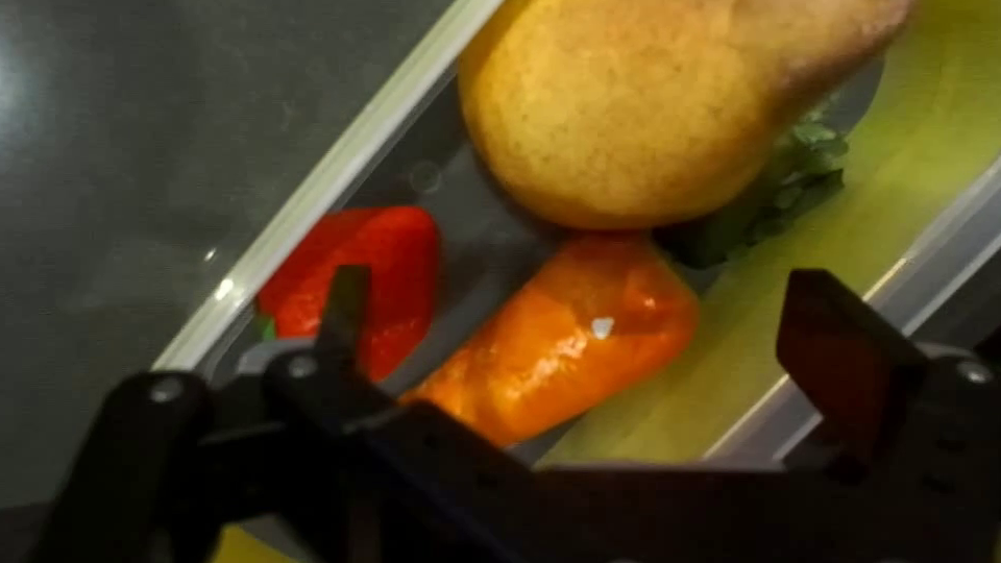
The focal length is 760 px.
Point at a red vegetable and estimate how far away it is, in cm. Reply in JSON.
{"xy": [405, 277], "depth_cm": 20.0}
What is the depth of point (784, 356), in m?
0.16
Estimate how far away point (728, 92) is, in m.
0.13
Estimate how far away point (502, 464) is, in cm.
8.7
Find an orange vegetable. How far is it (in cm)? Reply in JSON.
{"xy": [568, 340], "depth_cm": 18.5}
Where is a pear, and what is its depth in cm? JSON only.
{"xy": [637, 68], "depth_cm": 14.0}
